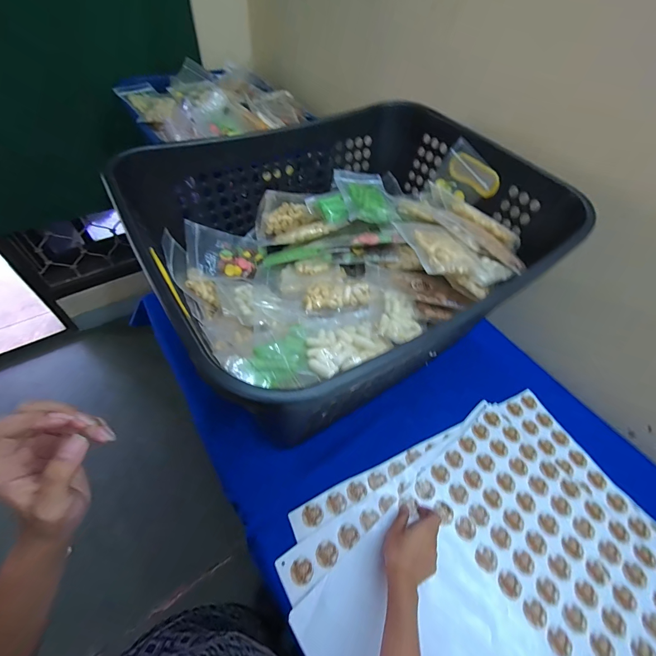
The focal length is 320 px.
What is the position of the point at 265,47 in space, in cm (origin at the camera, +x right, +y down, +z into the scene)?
(-20.8, -93.8, 106.3)

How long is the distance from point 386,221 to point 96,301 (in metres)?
1.49

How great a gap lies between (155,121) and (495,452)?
3.501ft

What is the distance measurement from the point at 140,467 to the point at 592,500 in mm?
1458

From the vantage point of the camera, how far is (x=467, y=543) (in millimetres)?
478

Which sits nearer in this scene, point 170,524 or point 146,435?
point 170,524

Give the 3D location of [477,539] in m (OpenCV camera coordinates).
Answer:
(0.226, 0.320, 0.482)

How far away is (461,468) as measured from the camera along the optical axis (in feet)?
1.78

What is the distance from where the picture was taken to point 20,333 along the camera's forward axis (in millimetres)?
1444

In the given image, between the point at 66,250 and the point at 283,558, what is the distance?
1.53 m

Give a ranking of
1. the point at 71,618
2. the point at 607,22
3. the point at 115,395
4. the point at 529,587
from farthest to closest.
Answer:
the point at 115,395 → the point at 71,618 → the point at 607,22 → the point at 529,587

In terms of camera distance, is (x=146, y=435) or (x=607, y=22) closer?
(x=607, y=22)

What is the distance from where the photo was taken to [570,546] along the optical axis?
483 mm

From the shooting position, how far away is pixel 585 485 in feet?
1.78

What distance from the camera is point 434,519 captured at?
474 mm

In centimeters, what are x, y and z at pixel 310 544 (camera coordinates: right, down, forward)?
(-2.5, 31.5, 46.4)

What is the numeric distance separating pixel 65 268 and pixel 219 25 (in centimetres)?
109.7

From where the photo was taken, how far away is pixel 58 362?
144.6 centimetres

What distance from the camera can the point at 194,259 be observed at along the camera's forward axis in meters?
0.53

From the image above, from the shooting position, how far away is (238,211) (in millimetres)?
577

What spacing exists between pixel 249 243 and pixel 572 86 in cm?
67.1

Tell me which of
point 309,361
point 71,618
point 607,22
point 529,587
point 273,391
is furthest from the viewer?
point 71,618

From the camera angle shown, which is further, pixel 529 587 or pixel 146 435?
pixel 146 435
